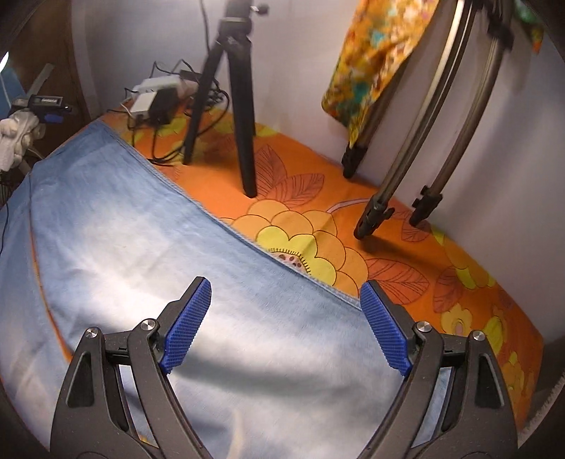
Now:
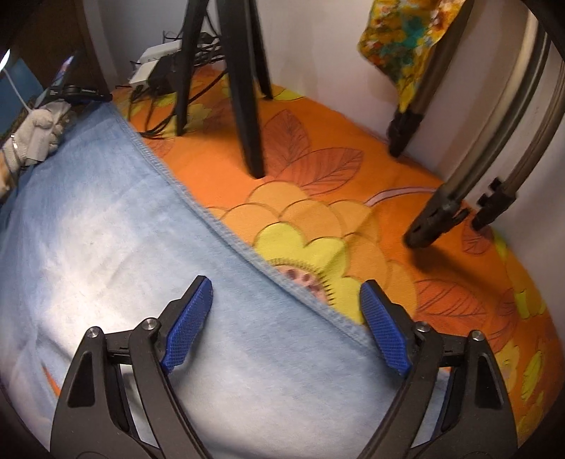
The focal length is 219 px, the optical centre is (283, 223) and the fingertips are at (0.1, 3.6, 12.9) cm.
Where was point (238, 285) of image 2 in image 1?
[250, 264]
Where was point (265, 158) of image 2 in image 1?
[257, 182]
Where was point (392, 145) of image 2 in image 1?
[345, 170]
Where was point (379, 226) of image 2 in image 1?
[337, 225]
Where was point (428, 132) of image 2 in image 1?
[371, 160]
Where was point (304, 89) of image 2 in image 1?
[279, 127]
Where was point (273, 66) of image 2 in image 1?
[256, 107]
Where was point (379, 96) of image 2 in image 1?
[336, 135]
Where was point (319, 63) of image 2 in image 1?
[292, 108]
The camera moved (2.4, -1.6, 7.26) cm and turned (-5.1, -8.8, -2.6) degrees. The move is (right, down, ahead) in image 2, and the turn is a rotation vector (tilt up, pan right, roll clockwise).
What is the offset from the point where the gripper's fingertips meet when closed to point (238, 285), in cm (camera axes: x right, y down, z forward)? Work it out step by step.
In image 1: (250, 264)
Lens distortion: small
Without the rotation = (250, 264) rotated by (5.1, 8.8, 2.6) degrees = (283, 243)
Disparity in x = 283 - 238 = 45 px
Pixels from centre = 283 - 283 = 0 px
Depth = (focal length × move right - pixels from centre × move ahead) / disparity = (219 × 2.4 - 0 × 7.26) / 45 = (525.6 - 0) / 45 = 525.6 / 45 = 11.7 cm
Right of the camera = (x - centre x) × depth / focal length = (238 - 283) × 11.7 / 219 = -2.4 cm
Down from the camera = (y - centre y) × depth / focal length = (285 - 223) × 11.7 / 219 = 3.3 cm
Offset = (right, down, depth) - fingertips = (-2.4, 3.3, 11.7) - (0.1, 3.6, 12.9) = (-2.5, -0.3, -1.2) cm
Would closing now pinch that exact spot? maybe
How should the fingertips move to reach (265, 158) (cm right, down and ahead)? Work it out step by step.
In image 1: (257, 182)
Lens distortion: small
Without the rotation = (257, 182) rotated by (5.1, 8.8, 2.6) degrees = (293, 161)
Disparity in x = 293 - 265 = 28 px
Pixels from centre = 293 - 283 = 10 px
Depth = (focal length × move right - pixels from centre × move ahead) / disparity = (219 × 2.4 - 10 × 7.26) / 28 = (525.6 - 72.6) / 28 = 453 / 28 = 16.2 cm
Right of the camera ≈ -1.3 cm
Down from the camera ≈ -5.0 cm
Offset = (right, down, depth) - fingertips = (-1.3, -5.0, 16.2) - (0.1, 3.6, 12.9) = (-1.4, -8.6, 3.3) cm
Would closing now pinch that exact spot? no
